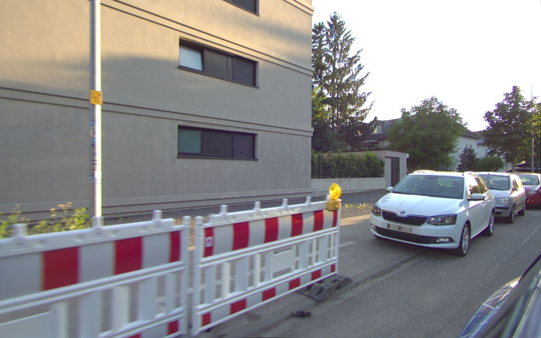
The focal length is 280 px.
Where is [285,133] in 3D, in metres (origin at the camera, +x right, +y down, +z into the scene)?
(0.82, -1.41, 12.53)

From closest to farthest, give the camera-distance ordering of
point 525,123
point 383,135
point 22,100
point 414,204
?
point 414,204 < point 22,100 < point 525,123 < point 383,135

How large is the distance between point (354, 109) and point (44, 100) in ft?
119

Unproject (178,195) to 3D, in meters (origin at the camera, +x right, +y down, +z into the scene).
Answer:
(-2.92, 0.94, 9.28)

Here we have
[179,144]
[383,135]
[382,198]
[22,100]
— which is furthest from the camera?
[383,135]

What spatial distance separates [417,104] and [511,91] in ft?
24.4

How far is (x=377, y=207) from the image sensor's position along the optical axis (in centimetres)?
586

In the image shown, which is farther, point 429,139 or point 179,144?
point 429,139

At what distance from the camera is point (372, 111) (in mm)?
34904

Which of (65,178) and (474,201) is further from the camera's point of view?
(65,178)

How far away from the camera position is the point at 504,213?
8.13m

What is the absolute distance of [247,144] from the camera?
37.4 feet

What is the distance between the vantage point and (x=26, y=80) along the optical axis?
22.5ft

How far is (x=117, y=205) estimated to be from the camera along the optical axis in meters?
8.10

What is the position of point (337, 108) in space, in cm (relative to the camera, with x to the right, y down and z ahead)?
(991, -765, 3903)

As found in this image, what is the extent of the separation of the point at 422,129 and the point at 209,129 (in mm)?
27105

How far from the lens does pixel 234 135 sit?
11.0 m

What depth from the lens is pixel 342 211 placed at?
9643 millimetres

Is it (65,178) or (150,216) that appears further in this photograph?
(150,216)

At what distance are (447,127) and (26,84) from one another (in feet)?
108

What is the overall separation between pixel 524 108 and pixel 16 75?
30.3 meters

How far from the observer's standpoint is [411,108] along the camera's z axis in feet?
96.2

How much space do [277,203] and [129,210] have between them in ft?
18.2
